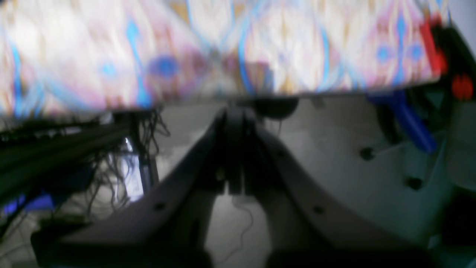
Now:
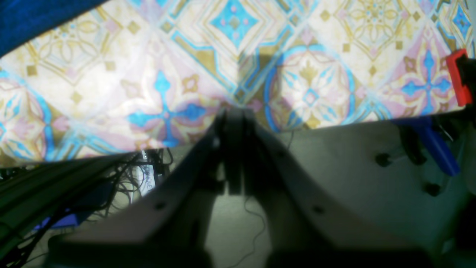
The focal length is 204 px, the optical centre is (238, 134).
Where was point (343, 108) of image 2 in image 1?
[318, 73]
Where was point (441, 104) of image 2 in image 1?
[413, 73]
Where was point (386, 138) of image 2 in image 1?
[370, 133]
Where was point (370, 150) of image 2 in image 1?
[355, 145]
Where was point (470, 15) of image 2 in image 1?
out of view
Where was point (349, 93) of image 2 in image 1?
[323, 56]
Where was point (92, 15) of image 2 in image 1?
out of view
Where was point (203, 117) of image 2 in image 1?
[178, 74]
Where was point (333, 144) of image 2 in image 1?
[319, 138]
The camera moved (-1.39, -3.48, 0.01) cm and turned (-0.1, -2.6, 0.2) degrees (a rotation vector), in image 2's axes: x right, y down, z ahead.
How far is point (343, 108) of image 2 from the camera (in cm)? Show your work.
Same point in image 1: (318, 73)
Lens distortion: small
Without the rotation = (318, 73) rotated by (0.1, 2.6, -0.2) degrees = (329, 71)
Shift in y = 71 - 108 = -37 px
Pixels from centre = 71 - 134 = -63 px
Depth = (focal length * move down - pixels from centre * move ahead) / shift = (204 * (-3.48) - (-63) * 0.01) / (-37) = (-709.92 - (-0.63)) / (-37) = -709.29 / (-37) = 19.2 cm
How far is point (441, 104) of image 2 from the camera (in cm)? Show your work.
Same point in image 1: (413, 73)
Lens distortion: small
Without the rotation = (413, 73) rotated by (0.1, 2.6, -0.2) degrees = (430, 69)
Shift in y = 69 - 104 = -35 px
Pixels from centre = 69 - 134 = -65 px
Depth = (focal length * move down - pixels from centre * move ahead) / shift = (204 * (-3.48) - (-65) * 0.01) / (-35) = (-709.92 - (-0.65)) / (-35) = -709.27 / (-35) = 20.3 cm
